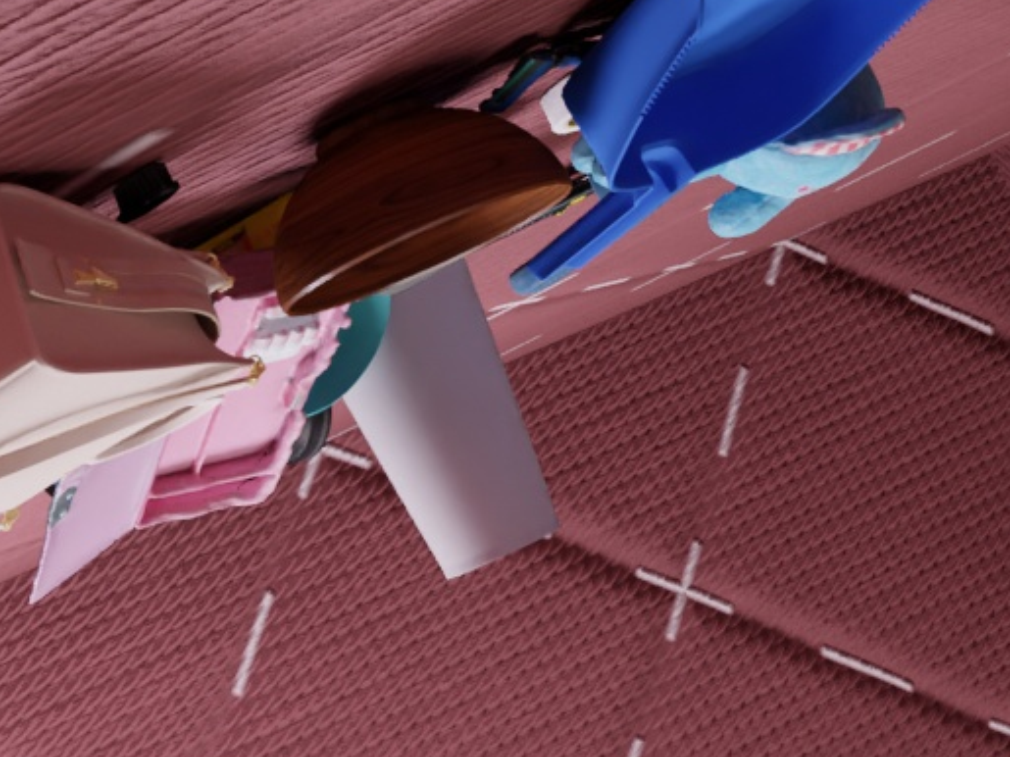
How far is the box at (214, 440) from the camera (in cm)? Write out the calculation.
Edge pixels: (292, 315), (36, 601)
Actual span parallel to the image plane ≈ 20.7 cm
Span in the image = √((292 − 36)² + (601 − 315)²) = 384 px
Focal length ≈ 1800 px
Depth = focal length × actual span ÷ span in the image = 1800 × 20.7 ÷ 384 = 97.0 cm
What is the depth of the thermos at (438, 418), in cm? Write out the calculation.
Edge pixels: (397, 290), (496, 562)
Actual span parallel to the image plane ≈ 18.7 cm
Span in the image = √((496 − 397)² + (562 − 290)²) = 289 px
Depth = focal length × actual span ÷ span in the image = 1800 × 18.7 ÷ 289 = 116.5 cm
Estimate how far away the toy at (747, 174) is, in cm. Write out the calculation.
Edge pixels: (553, 130), (903, 115)
Actual span parallel to the image plane ≈ 20.3 cm
Span in the image = √((903 − 553)² + (130 − 115)²) = 350 px
Depth = focal length × actual span ÷ span in the image = 1800 × 20.3 ÷ 350 = 104.4 cm
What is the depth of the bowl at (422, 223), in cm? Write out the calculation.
Edge pixels: (276, 294), (562, 163)
Actual span parallel to the image plane ≈ 14.8 cm
Span in the image = √((562 − 276)² + (294 − 163)²) = 315 px
Depth = focal length × actual span ÷ span in the image = 1800 × 14.8 ÷ 315 = 84.6 cm
